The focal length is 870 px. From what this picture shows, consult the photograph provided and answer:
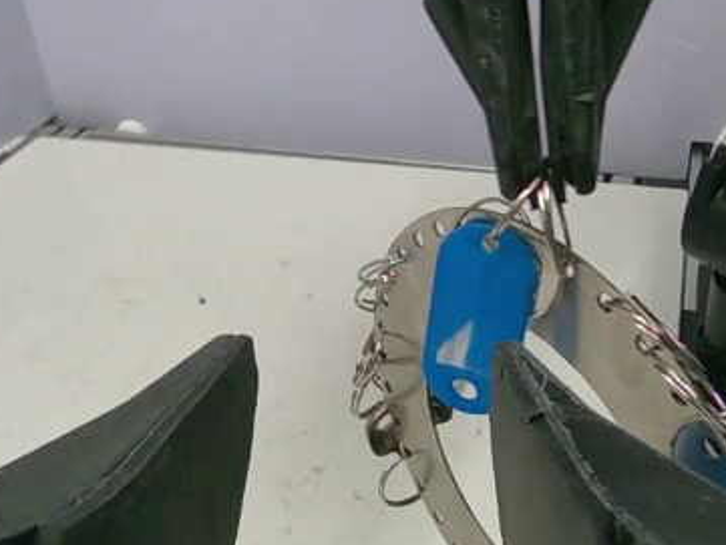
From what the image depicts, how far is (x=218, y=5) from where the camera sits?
914 mm

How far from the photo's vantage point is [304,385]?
611 millimetres

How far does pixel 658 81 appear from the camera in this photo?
80.1 cm

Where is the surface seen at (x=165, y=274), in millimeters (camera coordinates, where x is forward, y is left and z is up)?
(743, 166, -1)

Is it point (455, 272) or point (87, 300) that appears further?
point (87, 300)

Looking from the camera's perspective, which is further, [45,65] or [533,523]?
[45,65]

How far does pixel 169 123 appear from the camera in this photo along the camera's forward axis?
102.5cm

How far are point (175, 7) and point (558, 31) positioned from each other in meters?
0.844

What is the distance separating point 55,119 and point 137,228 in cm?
34.9

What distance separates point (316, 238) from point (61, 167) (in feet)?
1.081

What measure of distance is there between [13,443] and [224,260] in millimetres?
233

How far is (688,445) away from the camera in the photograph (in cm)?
17.4

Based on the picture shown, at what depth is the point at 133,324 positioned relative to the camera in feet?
2.250

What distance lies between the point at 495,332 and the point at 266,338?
488 mm

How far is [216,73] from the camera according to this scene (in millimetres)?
963

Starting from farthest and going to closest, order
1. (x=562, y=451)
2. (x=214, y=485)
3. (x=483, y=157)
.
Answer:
(x=483, y=157) → (x=214, y=485) → (x=562, y=451)

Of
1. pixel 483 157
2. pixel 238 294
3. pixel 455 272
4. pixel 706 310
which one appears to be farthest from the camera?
pixel 483 157

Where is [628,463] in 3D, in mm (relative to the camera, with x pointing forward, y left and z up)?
(89, -27, -20)

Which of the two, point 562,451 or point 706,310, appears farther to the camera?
point 706,310

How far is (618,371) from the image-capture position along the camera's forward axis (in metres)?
0.178

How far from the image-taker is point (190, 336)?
0.666 metres

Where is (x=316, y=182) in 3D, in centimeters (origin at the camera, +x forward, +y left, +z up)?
(85.0, 4.4, 8.8)

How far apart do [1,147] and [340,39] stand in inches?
16.41
